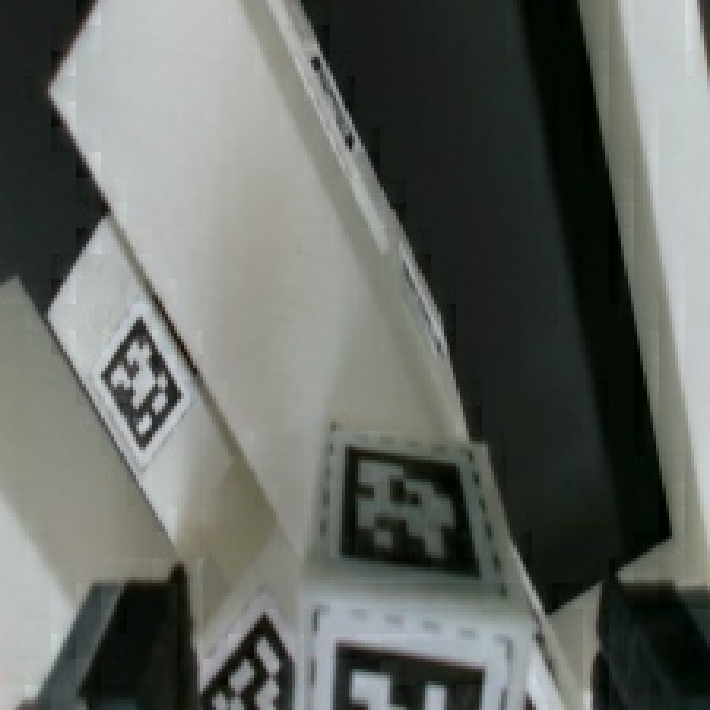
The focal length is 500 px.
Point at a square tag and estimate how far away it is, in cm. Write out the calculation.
Location: (141, 381)
Edges: (101, 404), (183, 363)
Size in the image = √((183 − 101)² + (404 − 363)²) = 92 px
Physical size ≈ 3.1 cm
Distance from the camera = focal length × physical size / size in the image = 500 × 3.1 / 92 = 16.8 cm
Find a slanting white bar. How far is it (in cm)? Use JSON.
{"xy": [71, 515], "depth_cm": 10.9}
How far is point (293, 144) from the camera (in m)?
0.08
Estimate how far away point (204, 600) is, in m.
0.13
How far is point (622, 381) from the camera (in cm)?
19.4
